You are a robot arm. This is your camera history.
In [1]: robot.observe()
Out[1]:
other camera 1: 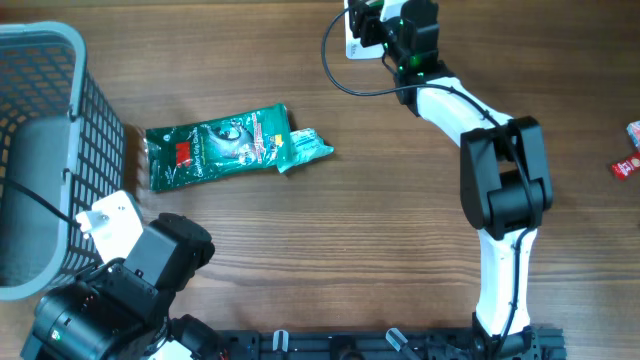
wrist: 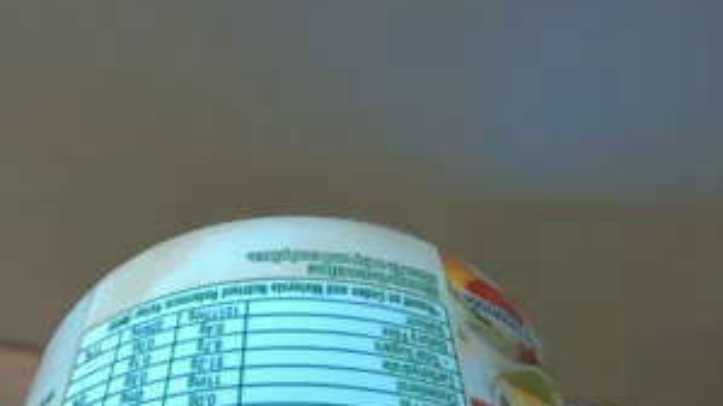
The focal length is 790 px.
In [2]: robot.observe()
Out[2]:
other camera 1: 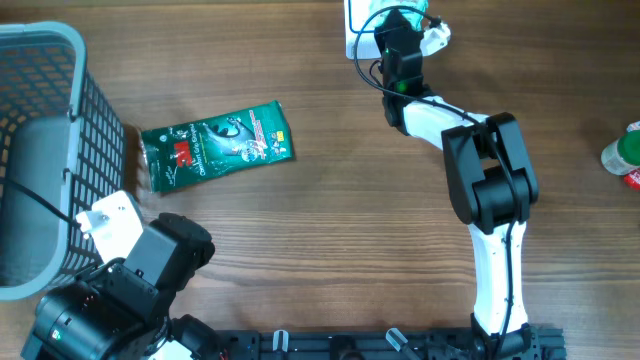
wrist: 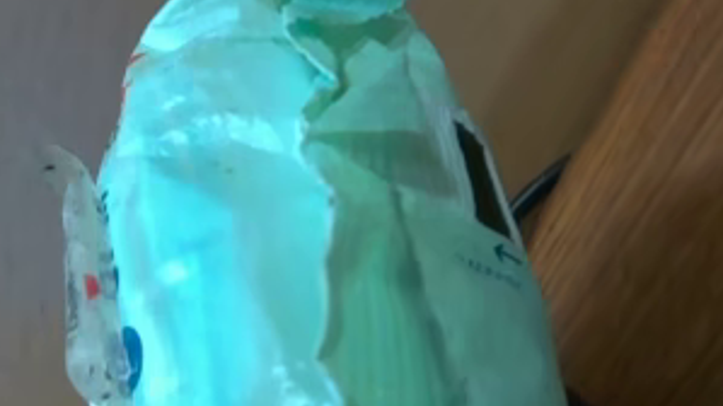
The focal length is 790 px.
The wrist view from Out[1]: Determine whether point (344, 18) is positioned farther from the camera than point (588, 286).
No
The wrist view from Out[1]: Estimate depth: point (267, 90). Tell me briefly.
22.4 centimeters, roughly.
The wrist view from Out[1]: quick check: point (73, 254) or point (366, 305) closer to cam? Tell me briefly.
Point (366, 305).
